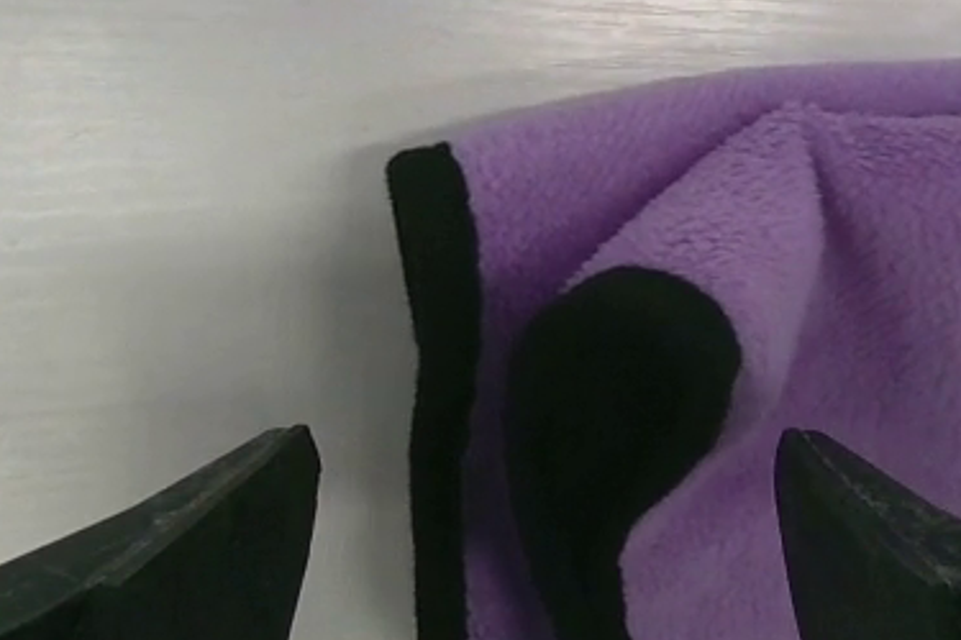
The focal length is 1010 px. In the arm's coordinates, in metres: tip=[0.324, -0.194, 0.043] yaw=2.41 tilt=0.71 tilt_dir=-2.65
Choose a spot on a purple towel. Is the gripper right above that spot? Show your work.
Purple towel: at (898, 259)
Spot straight below the gripper: (541, 445)
Error right in the image ≈ 0.059 m
Error up in the image ≈ 0.025 m
Image right, in the arm's axes = (cos(yaw), sin(yaw)) = (cos(2.41), sin(2.41)) = (-0.744, 0.668)
Image up, in the arm's axes = (-sin(yaw), cos(yaw)) = (-0.668, -0.744)
Move = error right × image right + error up × image up = 0.059 × (-0.744, 0.668) + 0.025 × (-0.668, -0.744) = (-0.061, 0.021) m
Goal = tip + move = (0.324, -0.194) + (-0.061, 0.021) = (0.263, -0.173) m
Length of the move = √((-0.061)² + 0.021²) = 0.065 m
Lined up (within 0.02 m)? 0.065 ≥ 0.02, so no
